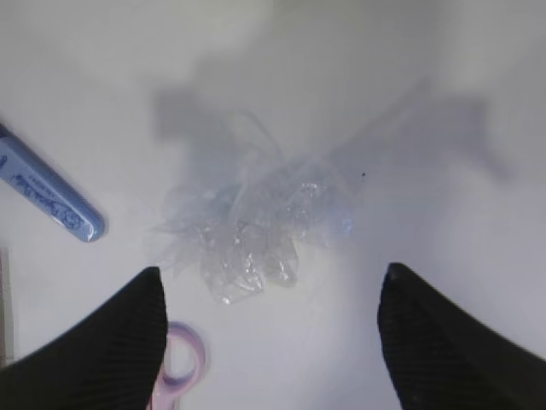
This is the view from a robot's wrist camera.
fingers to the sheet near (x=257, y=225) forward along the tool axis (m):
0.08
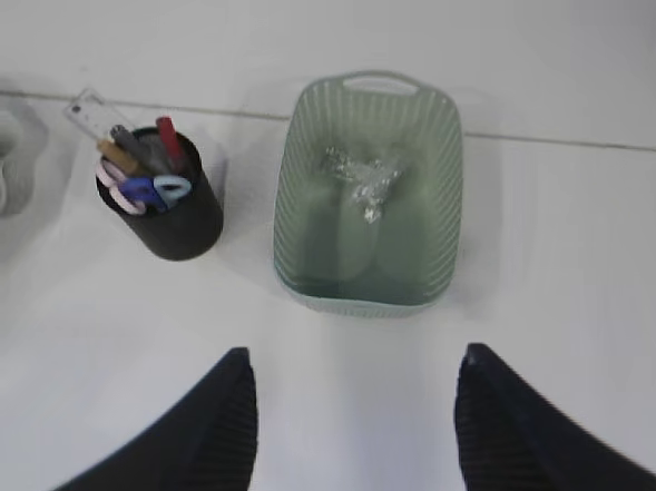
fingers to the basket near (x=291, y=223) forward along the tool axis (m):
0.35
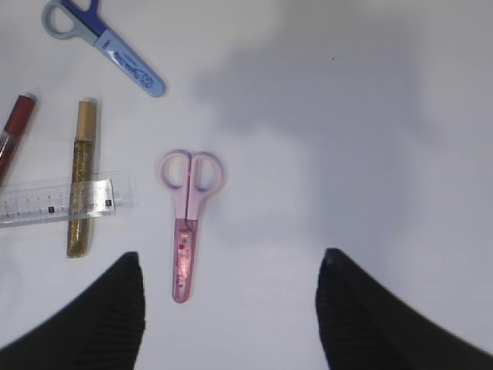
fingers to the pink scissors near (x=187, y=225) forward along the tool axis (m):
0.18
